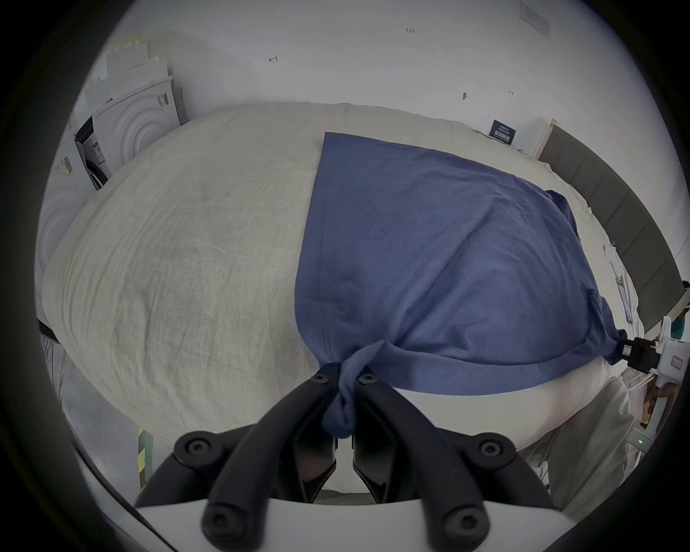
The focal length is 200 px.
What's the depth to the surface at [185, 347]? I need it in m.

0.136 m.

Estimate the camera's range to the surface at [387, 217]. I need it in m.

0.236 m.

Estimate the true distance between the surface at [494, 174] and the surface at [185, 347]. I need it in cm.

59.8 cm.

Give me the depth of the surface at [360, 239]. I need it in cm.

21.4 cm.

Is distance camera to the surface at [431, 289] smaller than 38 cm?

Yes.

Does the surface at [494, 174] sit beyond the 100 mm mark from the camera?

Yes.

